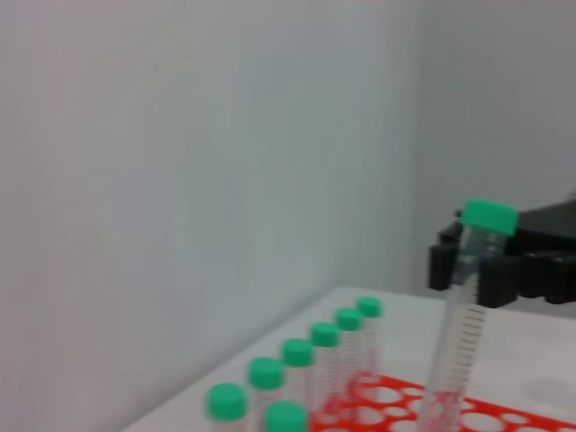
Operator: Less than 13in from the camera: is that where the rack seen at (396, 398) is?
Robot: no
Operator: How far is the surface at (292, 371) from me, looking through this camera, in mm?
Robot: 332mm
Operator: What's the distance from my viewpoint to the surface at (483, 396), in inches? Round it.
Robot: 20in
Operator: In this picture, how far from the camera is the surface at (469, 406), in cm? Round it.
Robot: 39cm
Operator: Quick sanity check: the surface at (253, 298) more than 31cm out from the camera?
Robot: yes
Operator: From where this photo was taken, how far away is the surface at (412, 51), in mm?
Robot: 1015mm
